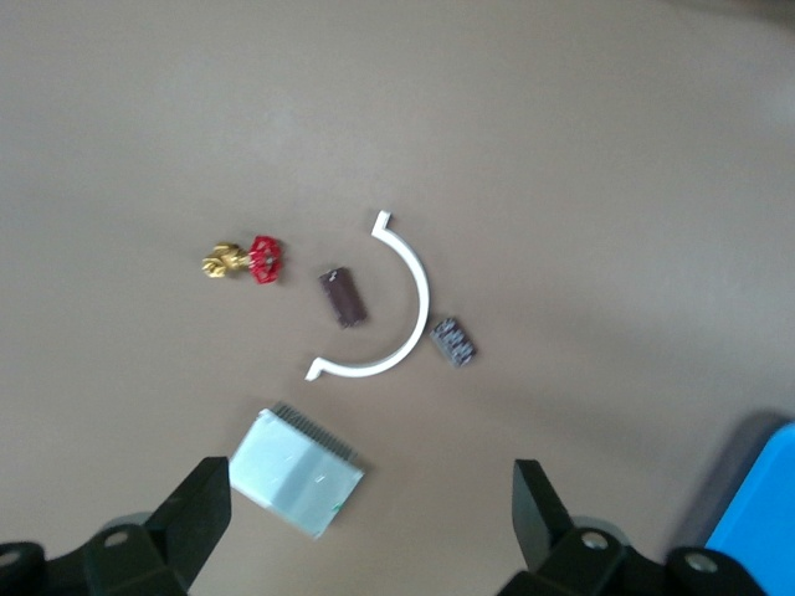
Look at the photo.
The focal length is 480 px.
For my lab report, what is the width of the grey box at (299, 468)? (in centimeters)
13.1 centimeters
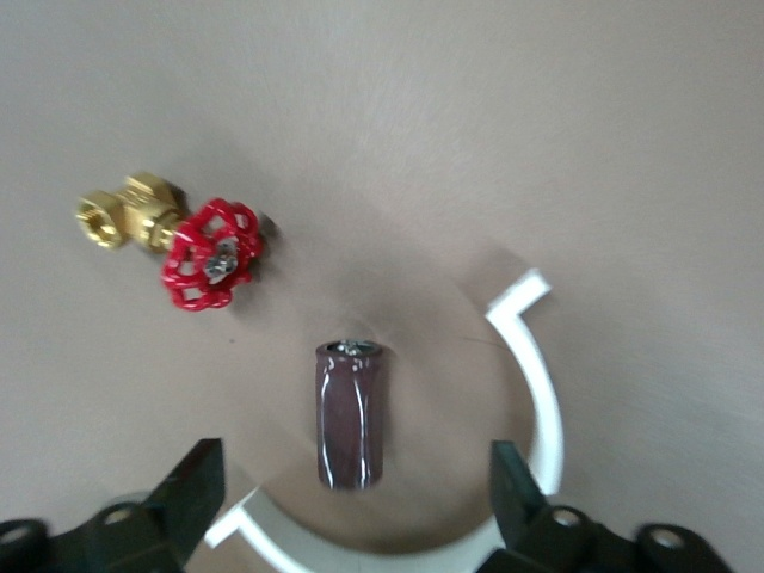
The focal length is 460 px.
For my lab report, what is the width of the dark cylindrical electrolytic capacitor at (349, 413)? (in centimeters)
3.1 centimeters
